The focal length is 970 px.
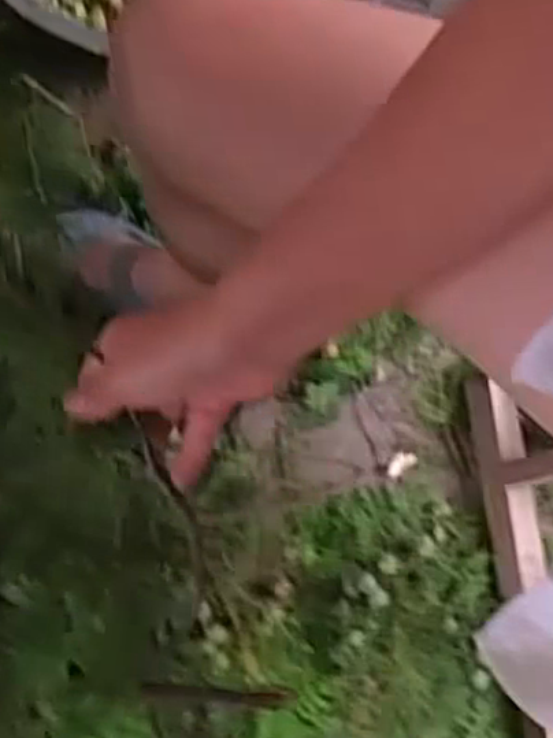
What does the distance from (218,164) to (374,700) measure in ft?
1.645

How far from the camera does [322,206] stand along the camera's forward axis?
15.10 inches

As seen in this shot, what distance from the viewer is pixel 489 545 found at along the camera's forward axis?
2.690ft

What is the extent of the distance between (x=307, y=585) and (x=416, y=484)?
0.410ft

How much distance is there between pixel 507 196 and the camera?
373 millimetres

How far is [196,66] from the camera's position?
1.397 feet

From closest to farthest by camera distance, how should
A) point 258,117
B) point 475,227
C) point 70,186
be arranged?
point 475,227, point 258,117, point 70,186

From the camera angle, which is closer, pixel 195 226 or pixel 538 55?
pixel 538 55

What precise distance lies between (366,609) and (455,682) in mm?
89

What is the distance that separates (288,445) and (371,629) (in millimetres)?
163

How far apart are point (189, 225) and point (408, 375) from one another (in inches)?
14.41

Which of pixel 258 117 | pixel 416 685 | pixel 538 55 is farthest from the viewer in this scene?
pixel 416 685

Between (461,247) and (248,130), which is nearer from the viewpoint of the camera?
(461,247)

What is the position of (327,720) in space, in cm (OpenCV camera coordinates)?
(4.1, 27.2, 79.0)

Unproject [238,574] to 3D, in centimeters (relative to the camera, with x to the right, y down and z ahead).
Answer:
(-3.0, 16.7, 82.3)

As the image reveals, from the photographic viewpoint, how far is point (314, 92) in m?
0.427

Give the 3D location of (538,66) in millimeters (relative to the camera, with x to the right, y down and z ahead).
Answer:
(91, -105, 323)

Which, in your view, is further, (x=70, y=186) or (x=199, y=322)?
(x=70, y=186)

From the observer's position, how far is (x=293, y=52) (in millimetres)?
424

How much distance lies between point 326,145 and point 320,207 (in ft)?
0.221

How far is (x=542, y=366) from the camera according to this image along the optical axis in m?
0.454

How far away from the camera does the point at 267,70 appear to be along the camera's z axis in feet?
1.387

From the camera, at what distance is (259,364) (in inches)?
16.70
